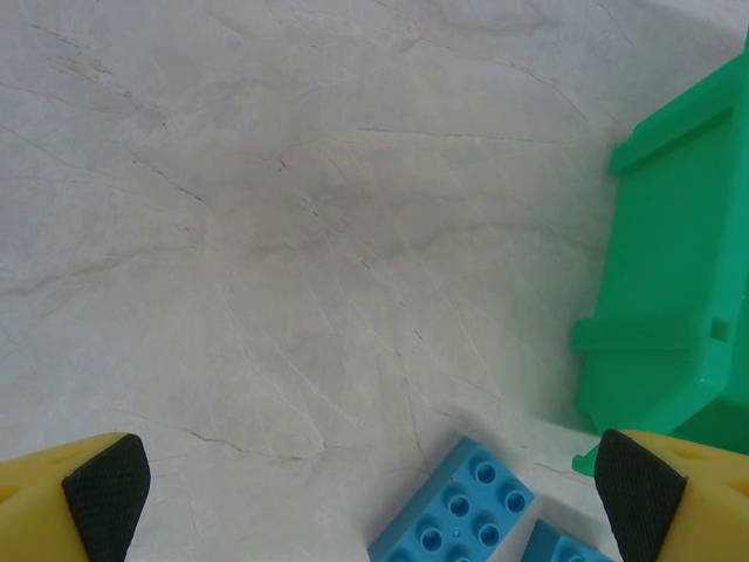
Question: If you cut the picture in two and binned the half with the part of the green container at pixel (x=680, y=292), which half, right or left, did you bin?
A: right B: left
Answer: A

Question: If this photo were placed immediately to the left of another photo, would the green container at pixel (x=680, y=292) be closer to the join than to this photo's outer edge?
A: no B: yes
Answer: B

